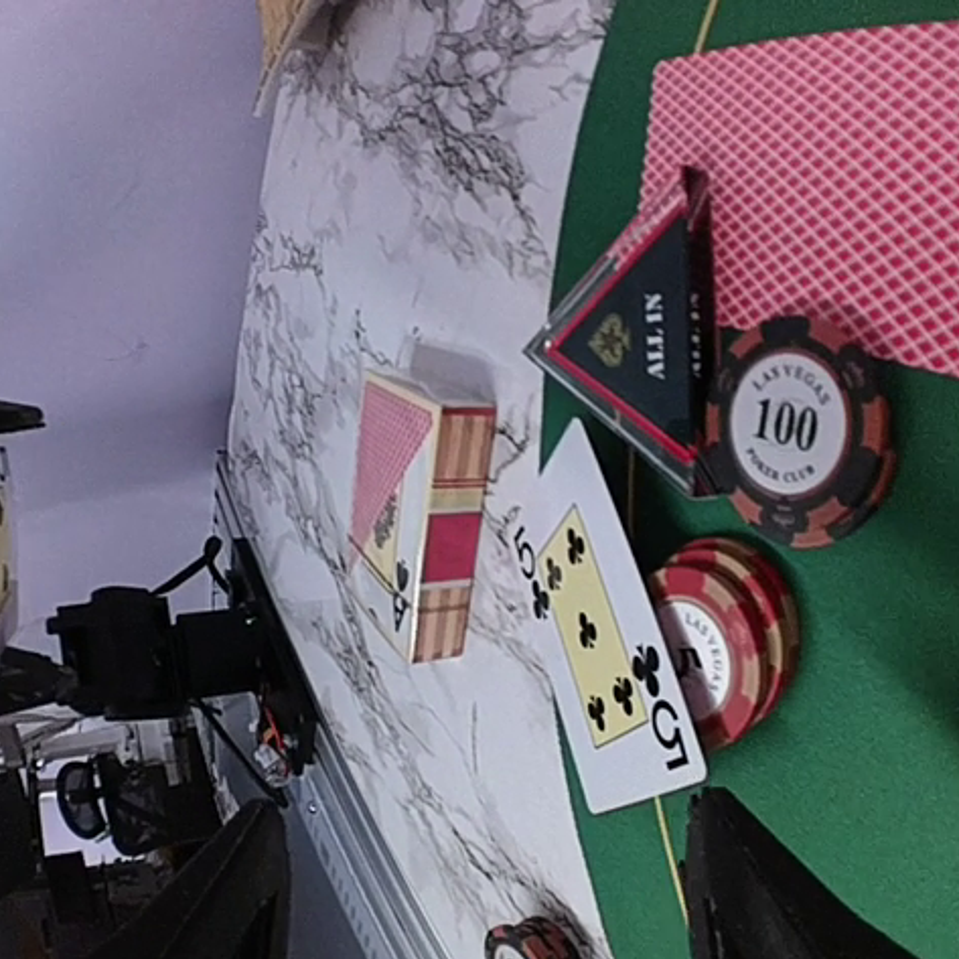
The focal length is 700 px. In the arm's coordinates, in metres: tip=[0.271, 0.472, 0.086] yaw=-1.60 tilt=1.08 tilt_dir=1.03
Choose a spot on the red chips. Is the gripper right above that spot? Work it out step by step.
Red chips: pixel (726, 639)
Spot straight below the gripper: (751, 739)
Gap right in the picture ≈ -0.006 m
Gap up in the picture ≈ 0.021 m
Picture right, in the arm's axes = (cos(yaw), sin(yaw)) = (cos(-1.60), sin(-1.60)) = (-0.029, -1.000)
Picture up, in the arm's axes = (-sin(yaw), cos(yaw)) = (1.000, -0.029)
Move = gap right * picture right + gap up * picture up = -0.006 * (-0.029, -1.000) + 0.021 * (1.000, -0.029) = (0.021, 0.005) m
New position = tip + move = (0.271, 0.472) + (0.021, 0.005) = (0.292, 0.477) m
Length of the move = sqrt(0.021^2 + 0.005^2) = 0.022 m
Lined up (within 0.02 m)? 0.022 >= 0.02, so no
